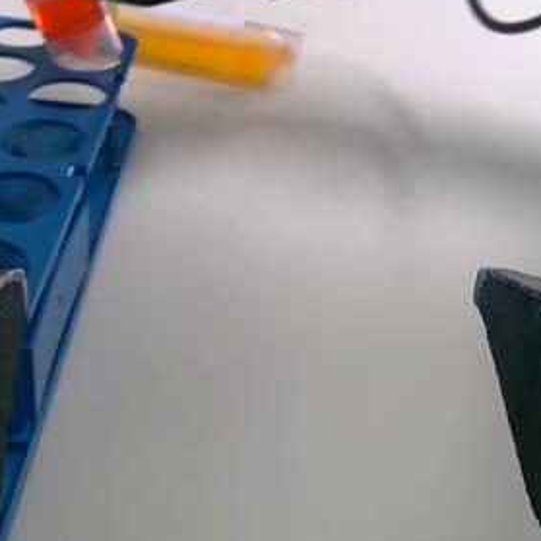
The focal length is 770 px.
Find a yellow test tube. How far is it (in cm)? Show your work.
Location: (192, 45)
Edge pixels: (199, 75), (208, 18)
Span in the image = sqrt((208 - 199)^2 + (75 - 18)^2) = 58 px
Real span: about 3.1 cm
Distance from the camera = focal length * real span / span in the image = 770 * 3.1 / 58 = 41.2 cm
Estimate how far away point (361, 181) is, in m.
0.334
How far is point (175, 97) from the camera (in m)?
0.388
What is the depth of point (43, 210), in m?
0.216
